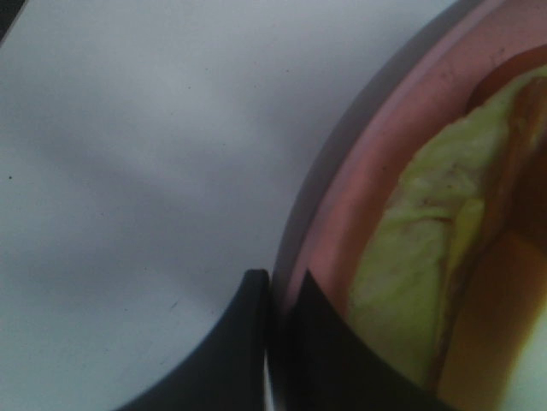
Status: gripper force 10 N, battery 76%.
Prompt: For this image, determine the depth of the sandwich at x=410, y=258. I need it in mm. Roughly is fine. Return JSON.
Response: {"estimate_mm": 117}

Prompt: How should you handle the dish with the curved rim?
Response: Hold it by the rim and keep it level so the food on it doesn't slide off.

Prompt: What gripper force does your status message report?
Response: The reported gripper force is 10 N.

Prompt: Distance from point x=249, y=82 to the sandwich at x=410, y=258 in mm? Roughly is fine. Return JSON.
Response: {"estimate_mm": 128}

Prompt: Judging by depth only, is point x=373, y=208 nearer to the viewer than point x=314, y=314? Return JSON.
Response: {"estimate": false}

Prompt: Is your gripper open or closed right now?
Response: It is nearly closed, with its two dark fingertips close together.

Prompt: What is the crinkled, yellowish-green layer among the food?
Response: Something that looks like lettuce

